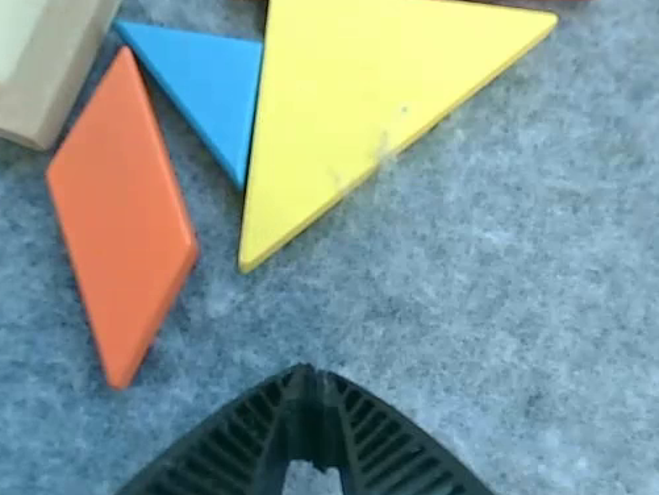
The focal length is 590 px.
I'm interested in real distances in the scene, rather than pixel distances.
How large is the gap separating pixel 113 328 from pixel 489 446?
8.6 centimetres

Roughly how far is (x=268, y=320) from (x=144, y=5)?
0.263 feet

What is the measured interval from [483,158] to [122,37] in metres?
0.089

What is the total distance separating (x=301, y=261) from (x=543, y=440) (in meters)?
0.070

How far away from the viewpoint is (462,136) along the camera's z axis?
0.145 m

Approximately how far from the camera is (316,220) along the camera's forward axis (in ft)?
0.454

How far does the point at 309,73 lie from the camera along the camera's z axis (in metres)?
0.136

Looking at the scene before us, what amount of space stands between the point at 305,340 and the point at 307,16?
7.4 centimetres

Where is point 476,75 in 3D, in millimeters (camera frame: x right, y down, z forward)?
(34, -40, 138)

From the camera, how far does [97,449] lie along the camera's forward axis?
0.127 metres

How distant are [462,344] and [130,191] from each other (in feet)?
0.264

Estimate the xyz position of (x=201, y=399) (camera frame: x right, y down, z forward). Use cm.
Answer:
(-2.8, 3.3, 13.0)

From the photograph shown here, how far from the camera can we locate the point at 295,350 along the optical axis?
0.436 feet

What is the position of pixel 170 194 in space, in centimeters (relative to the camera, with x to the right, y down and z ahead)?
(-3.3, -1.1, 12.4)

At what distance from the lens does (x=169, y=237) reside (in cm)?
12.2

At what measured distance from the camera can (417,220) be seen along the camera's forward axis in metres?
0.140

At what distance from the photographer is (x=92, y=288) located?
0.414 ft

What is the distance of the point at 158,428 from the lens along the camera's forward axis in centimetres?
12.8
